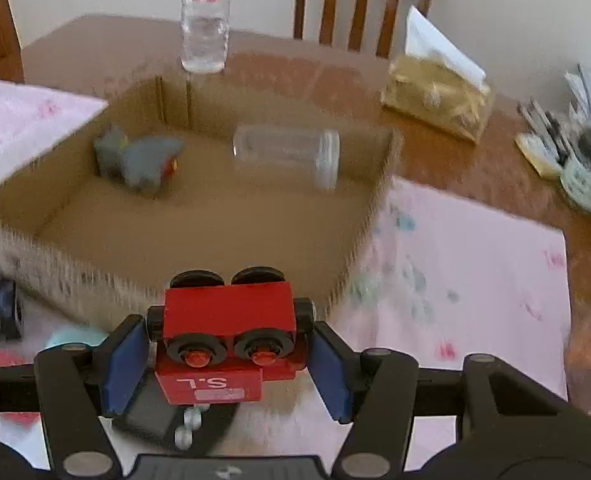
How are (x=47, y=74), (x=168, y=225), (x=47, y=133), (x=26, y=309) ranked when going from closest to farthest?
1. (x=26, y=309)
2. (x=168, y=225)
3. (x=47, y=133)
4. (x=47, y=74)

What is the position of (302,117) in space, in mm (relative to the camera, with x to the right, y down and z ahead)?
(7, -111, 421)

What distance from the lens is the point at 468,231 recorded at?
42.7cm

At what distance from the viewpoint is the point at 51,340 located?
29.5cm

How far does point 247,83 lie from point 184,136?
0.160 metres

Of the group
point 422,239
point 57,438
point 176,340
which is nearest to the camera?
point 57,438

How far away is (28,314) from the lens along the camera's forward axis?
30.8cm

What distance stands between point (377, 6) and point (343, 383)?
1282 millimetres

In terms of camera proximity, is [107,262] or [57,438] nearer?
[57,438]

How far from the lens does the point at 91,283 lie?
0.850 feet

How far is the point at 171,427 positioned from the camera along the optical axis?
0.263 metres

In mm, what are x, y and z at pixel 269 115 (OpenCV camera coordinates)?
(-23, -117, 432)

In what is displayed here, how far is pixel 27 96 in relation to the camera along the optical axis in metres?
0.513

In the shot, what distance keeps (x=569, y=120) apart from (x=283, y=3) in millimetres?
953

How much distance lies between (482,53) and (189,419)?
130.0cm

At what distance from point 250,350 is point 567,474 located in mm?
83

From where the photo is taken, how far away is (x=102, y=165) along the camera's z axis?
38.4 cm

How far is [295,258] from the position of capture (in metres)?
0.366

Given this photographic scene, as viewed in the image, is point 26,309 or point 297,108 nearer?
point 26,309

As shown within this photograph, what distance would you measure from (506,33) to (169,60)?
100.7 cm

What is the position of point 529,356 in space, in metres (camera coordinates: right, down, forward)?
(0.188, 0.093, 0.333)

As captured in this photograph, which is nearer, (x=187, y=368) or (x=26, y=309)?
(x=187, y=368)

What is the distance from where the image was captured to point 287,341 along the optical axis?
115mm
